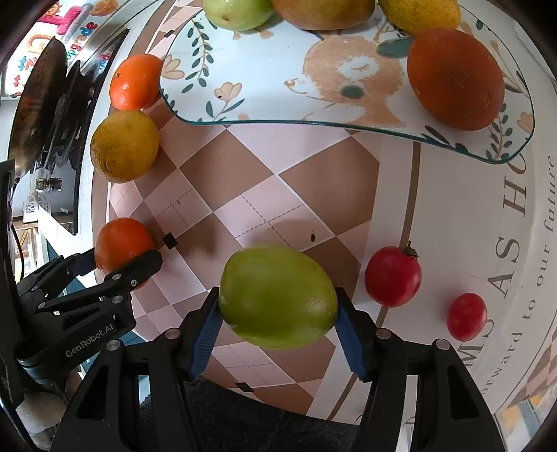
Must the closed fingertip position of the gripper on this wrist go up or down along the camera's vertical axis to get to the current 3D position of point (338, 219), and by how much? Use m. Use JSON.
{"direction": "up", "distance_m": 0.046}

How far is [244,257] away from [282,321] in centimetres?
3.5

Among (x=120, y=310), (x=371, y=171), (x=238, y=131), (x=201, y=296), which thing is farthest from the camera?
(x=201, y=296)

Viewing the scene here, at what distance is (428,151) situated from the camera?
0.095 m

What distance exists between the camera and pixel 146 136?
0.405 ft

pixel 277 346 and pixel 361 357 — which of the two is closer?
pixel 361 357

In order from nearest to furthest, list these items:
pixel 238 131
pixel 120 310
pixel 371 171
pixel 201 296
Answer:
pixel 120 310
pixel 371 171
pixel 238 131
pixel 201 296

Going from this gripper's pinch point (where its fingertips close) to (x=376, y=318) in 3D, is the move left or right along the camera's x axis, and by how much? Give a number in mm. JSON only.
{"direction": "right", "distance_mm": 61}

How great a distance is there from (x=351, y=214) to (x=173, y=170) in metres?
0.136

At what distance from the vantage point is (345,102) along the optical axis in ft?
0.317

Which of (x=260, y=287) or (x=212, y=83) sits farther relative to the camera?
(x=212, y=83)

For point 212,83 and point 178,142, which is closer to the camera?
point 212,83

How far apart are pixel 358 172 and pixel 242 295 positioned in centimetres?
8.8

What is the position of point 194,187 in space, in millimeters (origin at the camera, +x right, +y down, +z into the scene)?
(-60, -35, 146)

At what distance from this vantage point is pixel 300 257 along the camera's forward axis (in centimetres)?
10.2

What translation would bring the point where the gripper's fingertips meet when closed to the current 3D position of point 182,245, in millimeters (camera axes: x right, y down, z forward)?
(-75, -29, 27)

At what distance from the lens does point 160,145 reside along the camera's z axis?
0.154 metres

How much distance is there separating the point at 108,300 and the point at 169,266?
3.14 inches

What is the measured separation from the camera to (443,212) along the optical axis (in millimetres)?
96

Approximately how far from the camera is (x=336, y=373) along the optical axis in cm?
12.9

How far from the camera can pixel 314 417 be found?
0.140 m

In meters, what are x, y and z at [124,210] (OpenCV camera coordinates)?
(-0.158, -0.026, 0.180)

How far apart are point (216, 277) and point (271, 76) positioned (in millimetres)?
144

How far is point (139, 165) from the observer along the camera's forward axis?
0.130 m

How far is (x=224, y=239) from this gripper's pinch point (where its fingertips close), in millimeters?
52

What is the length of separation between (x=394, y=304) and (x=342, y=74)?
13.2cm

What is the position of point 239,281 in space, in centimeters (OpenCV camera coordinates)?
(-1.7, 2.0, 9.2)
